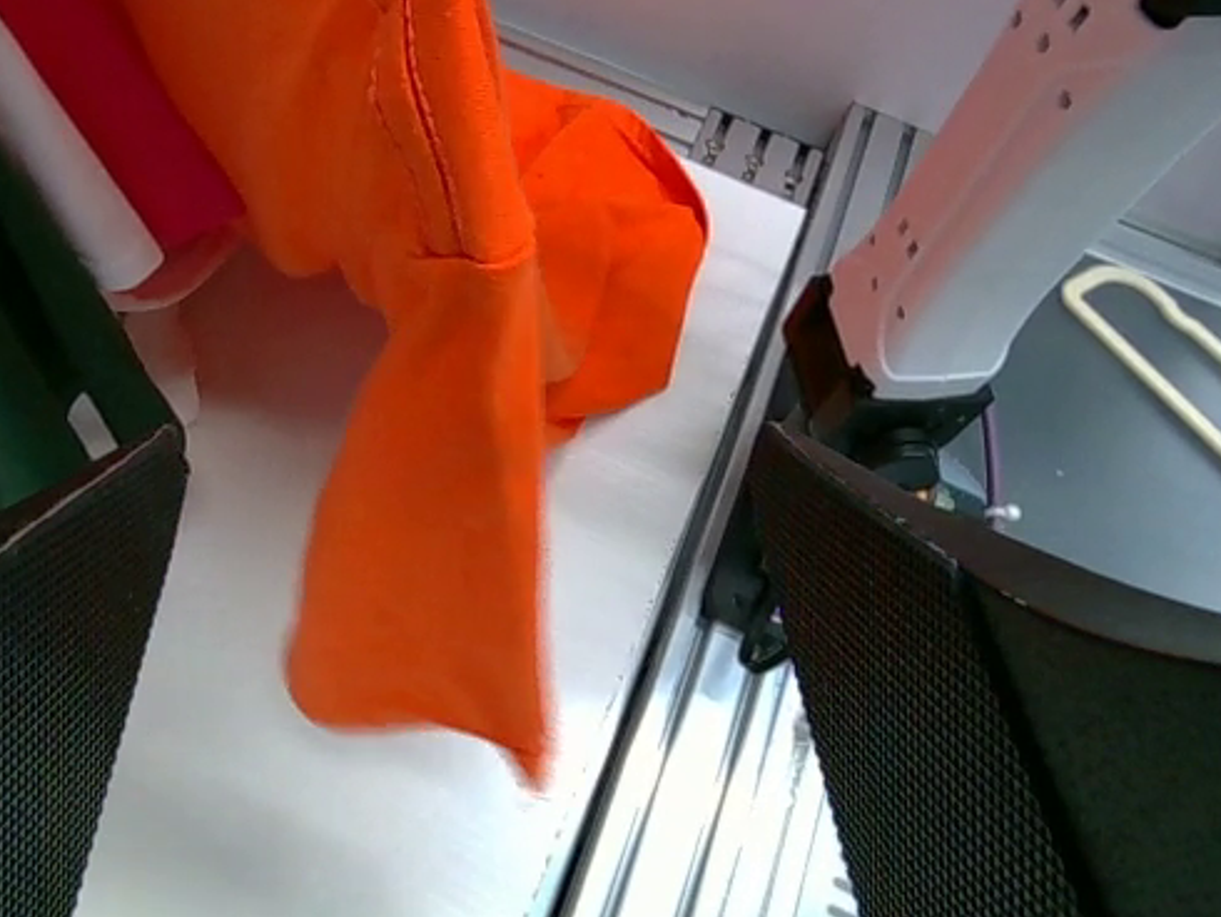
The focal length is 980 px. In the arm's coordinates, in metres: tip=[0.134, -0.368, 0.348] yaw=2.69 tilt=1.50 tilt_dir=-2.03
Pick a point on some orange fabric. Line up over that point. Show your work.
Orange fabric: at (512, 322)
Where the gripper would land: (396, 818)
Offset right in the image ≈ 0.007 m
Offset up in the image ≈ 0.022 m
Image right, in the arm's axes = (cos(yaw), sin(yaw)) = (cos(2.69), sin(2.69)) = (-0.900, 0.436)
Image up, in the arm's axes = (-sin(yaw), cos(yaw)) = (-0.436, -0.900)
Move = offset right × image right + offset up × image up = 0.007 × (-0.900, 0.436) + 0.022 × (-0.436, -0.900) = (-0.016, -0.017) m
Goal = tip + move = (0.134, -0.368) + (-0.016, -0.017) = (0.118, -0.385) m
Length of the move = √((-0.016)² + (-0.017)²) = 0.023 m
Lined up already (within 0.02 m)? 0.023 ≥ 0.02, so no
